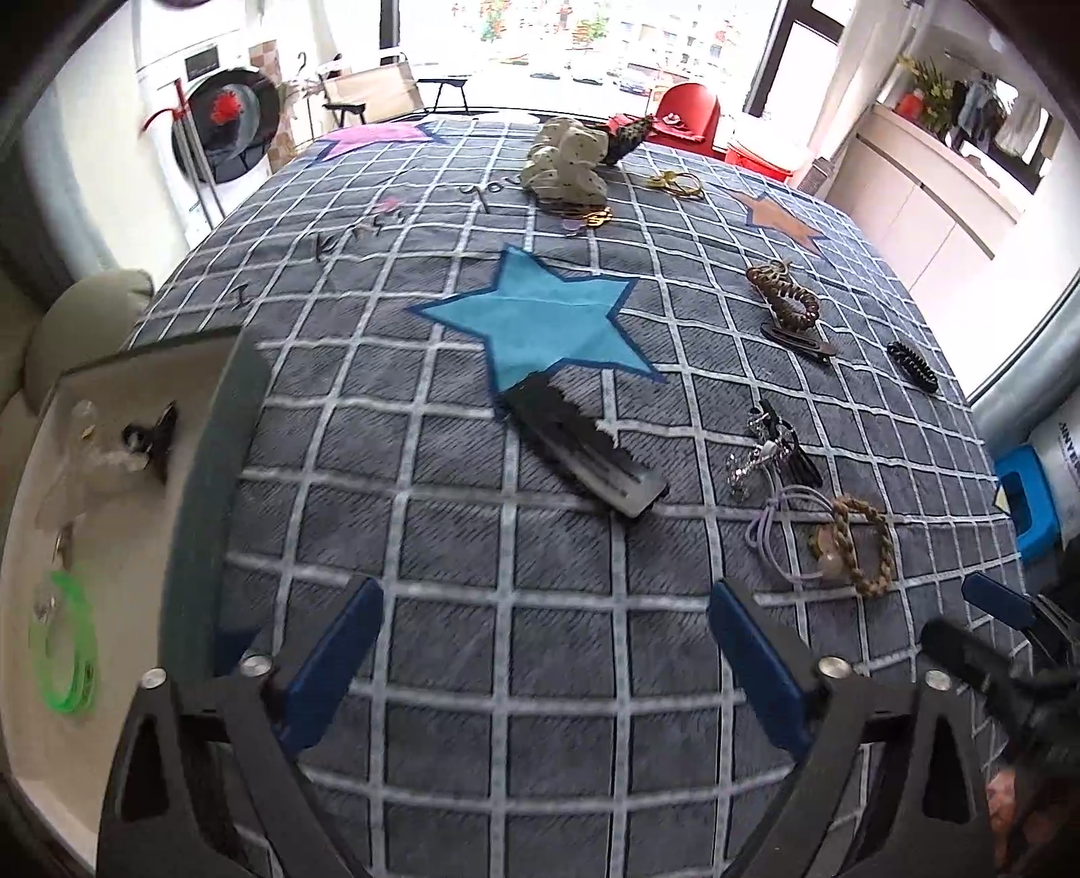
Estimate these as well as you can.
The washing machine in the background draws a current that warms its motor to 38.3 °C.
I'd like the distance from the camera to the grey checked cloth located at x=514, y=676. Round it. -> 13cm
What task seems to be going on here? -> Sorting hair accessories into a box
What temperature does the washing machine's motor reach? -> The washing machine's motor reaches 38.3 °C.
What's the distance from my viewpoint to the black comb-style clip located at x=584, y=450? Round it. -> 17cm
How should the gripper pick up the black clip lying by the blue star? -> Grip it gently across its narrow sides and lift it straight up so the cloth doesn't get dragged along.
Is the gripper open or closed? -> Open
